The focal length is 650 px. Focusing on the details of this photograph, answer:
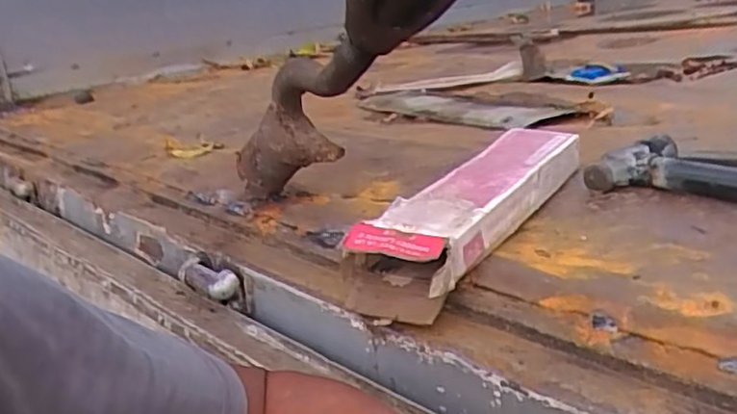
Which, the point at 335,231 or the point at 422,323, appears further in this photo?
the point at 335,231

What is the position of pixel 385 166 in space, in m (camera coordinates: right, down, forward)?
(0.021, -0.050, 0.796)

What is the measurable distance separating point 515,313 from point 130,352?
0.836 feet

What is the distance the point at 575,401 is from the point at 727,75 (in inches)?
42.10

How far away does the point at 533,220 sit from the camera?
59.3 cm

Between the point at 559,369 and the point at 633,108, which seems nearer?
the point at 559,369

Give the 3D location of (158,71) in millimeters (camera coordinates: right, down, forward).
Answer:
(-665, -428, 2052)

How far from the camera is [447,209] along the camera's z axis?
50.4 cm

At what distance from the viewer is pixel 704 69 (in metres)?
1.223

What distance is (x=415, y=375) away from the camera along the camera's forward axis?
1.516 ft

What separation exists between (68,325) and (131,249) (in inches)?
21.50

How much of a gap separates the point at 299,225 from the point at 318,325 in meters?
0.130

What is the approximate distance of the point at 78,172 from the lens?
3.335ft

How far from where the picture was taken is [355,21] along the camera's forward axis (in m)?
0.491

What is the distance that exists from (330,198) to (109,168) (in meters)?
0.432

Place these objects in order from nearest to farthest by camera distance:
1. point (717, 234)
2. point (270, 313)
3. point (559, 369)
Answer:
point (559, 369) → point (717, 234) → point (270, 313)

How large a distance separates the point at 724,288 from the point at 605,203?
0.195 meters

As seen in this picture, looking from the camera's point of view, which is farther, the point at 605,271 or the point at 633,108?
the point at 633,108

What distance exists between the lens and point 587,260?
501mm

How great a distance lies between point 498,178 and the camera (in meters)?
0.567

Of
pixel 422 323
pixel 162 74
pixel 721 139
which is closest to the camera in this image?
pixel 422 323

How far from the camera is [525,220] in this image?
1.906ft

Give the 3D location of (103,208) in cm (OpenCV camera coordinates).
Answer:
(-34.7, 0.2, 84.9)
